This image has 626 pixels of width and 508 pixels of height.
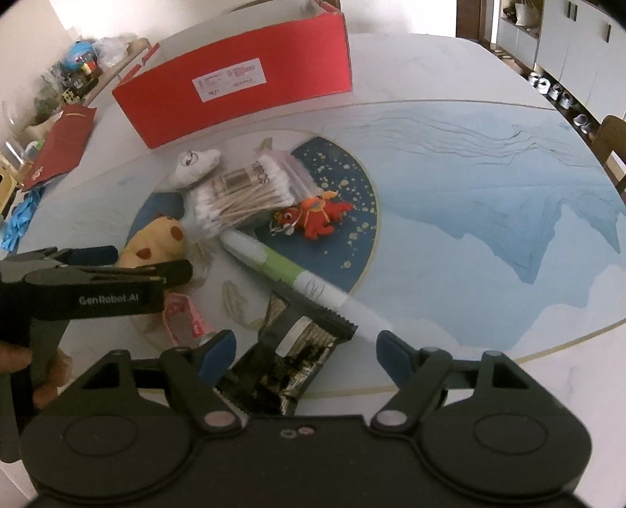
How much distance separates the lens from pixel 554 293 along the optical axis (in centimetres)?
15.7

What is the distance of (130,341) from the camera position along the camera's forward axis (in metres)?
0.203

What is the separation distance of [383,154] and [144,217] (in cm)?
24.6

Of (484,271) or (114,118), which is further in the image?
(114,118)

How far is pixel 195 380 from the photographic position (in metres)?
0.071

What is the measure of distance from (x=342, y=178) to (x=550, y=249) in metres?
0.188

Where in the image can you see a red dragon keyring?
[313, 217]

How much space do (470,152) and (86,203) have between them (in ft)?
1.559

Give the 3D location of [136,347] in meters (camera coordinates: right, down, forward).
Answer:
(-0.137, 0.065, 0.199)

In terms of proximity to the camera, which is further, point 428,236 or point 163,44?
point 163,44

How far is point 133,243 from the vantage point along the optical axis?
0.189m

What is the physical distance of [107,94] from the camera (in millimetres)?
641

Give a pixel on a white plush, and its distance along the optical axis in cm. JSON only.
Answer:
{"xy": [195, 164], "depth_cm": 25.5}

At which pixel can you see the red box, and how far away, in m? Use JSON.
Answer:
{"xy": [243, 86], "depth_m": 0.282}

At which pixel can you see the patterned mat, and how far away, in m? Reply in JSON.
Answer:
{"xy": [488, 195], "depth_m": 0.206}

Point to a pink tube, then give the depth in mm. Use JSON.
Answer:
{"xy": [183, 317], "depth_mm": 198}

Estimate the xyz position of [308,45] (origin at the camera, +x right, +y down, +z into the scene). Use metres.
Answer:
(0.001, -0.236, 0.244)

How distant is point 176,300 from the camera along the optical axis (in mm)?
187

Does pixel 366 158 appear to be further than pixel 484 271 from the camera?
Yes

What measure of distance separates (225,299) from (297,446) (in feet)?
0.546

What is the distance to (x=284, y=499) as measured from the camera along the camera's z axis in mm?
36

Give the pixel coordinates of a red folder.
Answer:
(63,141)

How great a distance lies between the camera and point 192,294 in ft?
0.697
